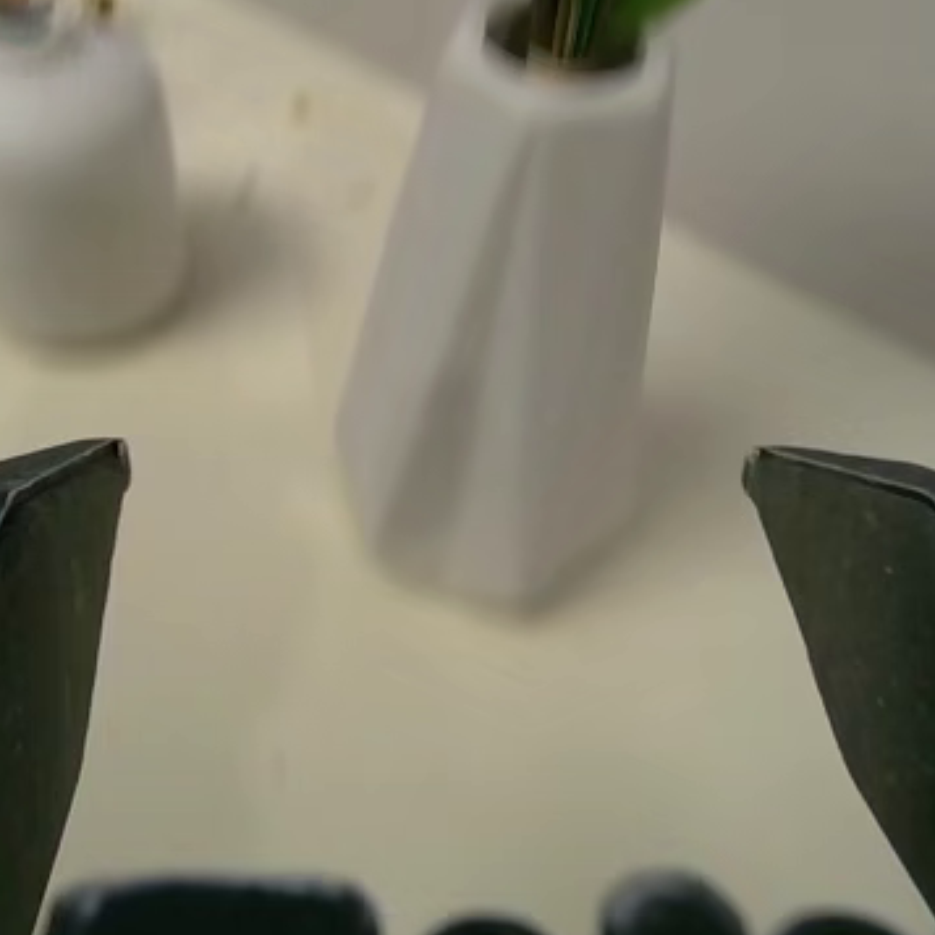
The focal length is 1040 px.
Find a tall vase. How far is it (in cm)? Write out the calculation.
Pixel: (496, 383)
Edge pixels: (373, 286), (646, 335)
Size in pixels = √((646 − 373)² + (335 − 286)²) = 277 px
Physical size ≈ 6.2 cm
Depth = focal length × physical size ÷ size in pixels = 1040 × 6.2 ÷ 277 = 23.3 cm
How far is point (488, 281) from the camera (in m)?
0.205
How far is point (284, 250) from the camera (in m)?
0.363
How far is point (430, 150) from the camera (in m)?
0.207
